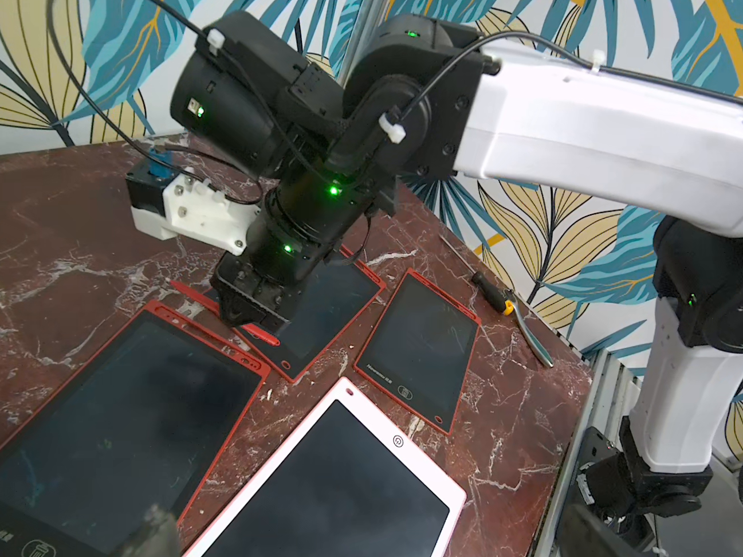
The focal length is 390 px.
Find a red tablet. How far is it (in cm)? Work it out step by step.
Location: (119, 446)
Edges: (49, 398), (153, 504)
Apparent size = sqrt((153 - 49)^2 + (504 - 398)^2) = 148 px
True size: about 12.2 cm
Distance from the camera = focal length * true size / apparent size = 390 * 12.2 / 148 = 32.1 cm
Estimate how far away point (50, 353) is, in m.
0.344
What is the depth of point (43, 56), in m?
0.426
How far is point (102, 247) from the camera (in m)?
0.424
